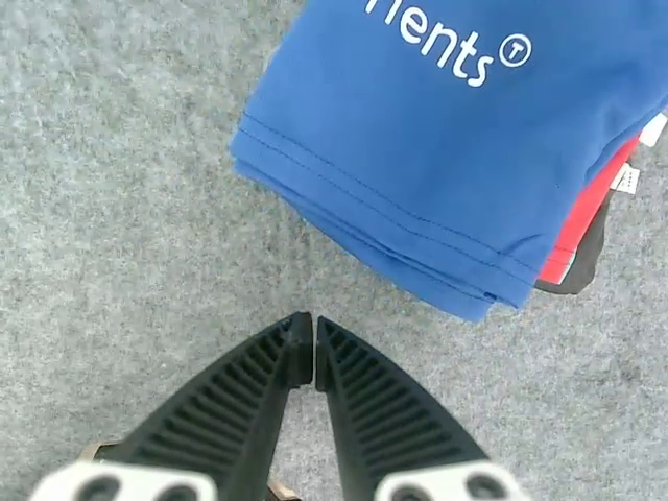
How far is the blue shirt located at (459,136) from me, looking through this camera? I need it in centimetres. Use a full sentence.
From the lens, the blue shirt located at (459,136) is about 19.8 cm away.

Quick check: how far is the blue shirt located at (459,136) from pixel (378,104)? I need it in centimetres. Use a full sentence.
The Euclidean distance from the blue shirt located at (459,136) to pixel (378,104) measures 3.7 cm.

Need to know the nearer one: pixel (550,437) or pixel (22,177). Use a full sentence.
Between pixel (22,177) and pixel (550,437), the nearer to the camera turns out to be pixel (22,177).

